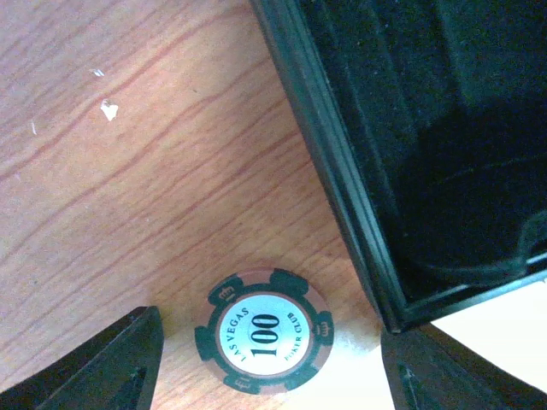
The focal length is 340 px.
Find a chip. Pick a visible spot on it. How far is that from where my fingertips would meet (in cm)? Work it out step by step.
Where the fingertips would meet: at (272, 327), depth ≈ 9.5 cm
Chip: at (265, 332), depth ≈ 9.6 cm
Ahead = object depth - fingertip depth = 9.6 - 9.5 = 0.1 cm
Right of the fingertips ≈ -0.2 cm
Down from the fingertips ≈ 0.2 cm
Distance = √(ahead² + right² + down²) = √(0.1² + (-0.2)² + 0.2²) = 0.3 cm
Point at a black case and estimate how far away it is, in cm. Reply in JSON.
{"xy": [419, 97], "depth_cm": 7.7}
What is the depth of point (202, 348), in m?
0.097
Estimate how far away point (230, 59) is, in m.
0.082
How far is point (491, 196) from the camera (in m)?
0.064
